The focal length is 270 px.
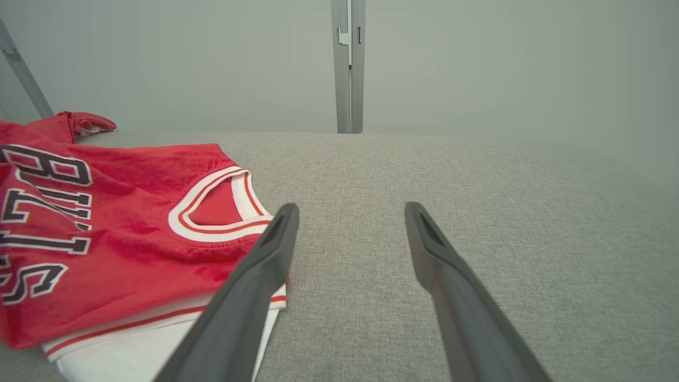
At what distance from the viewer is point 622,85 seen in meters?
0.568

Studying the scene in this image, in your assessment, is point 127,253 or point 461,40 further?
point 461,40

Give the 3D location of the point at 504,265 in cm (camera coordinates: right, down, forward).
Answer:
(13.3, 6.0, 21.2)

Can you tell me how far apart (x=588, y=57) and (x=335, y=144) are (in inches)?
23.92

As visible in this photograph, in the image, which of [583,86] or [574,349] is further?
[583,86]

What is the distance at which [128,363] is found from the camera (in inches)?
5.91

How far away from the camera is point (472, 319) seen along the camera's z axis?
6.3 centimetres

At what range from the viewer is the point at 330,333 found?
0.575 feet

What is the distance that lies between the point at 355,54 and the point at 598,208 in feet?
1.756

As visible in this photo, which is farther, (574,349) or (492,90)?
(492,90)

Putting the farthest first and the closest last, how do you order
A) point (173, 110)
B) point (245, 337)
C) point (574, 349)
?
1. point (173, 110)
2. point (574, 349)
3. point (245, 337)

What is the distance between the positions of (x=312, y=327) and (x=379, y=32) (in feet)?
1.986

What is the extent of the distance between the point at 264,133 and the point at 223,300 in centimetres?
39.5

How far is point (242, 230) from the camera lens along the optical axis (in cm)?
23.5

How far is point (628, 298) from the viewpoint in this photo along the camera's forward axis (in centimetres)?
18.8

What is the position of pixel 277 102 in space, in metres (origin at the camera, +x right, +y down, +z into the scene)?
(-0.162, -0.230, 0.692)

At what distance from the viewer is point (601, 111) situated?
0.607 m

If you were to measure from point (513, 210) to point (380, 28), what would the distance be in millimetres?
494

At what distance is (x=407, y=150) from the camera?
37.7 cm

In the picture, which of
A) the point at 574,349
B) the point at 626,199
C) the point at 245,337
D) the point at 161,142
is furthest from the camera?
the point at 161,142

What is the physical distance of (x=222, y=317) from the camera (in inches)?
2.52

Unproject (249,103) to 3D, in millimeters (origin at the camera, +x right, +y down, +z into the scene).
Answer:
(-240, -231, 701)

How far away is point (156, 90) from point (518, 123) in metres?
0.949
